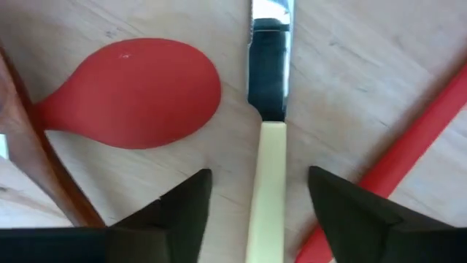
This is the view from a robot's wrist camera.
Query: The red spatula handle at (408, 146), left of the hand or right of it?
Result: right
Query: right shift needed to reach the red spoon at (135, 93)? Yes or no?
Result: No
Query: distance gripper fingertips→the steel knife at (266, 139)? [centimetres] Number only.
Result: 2.7
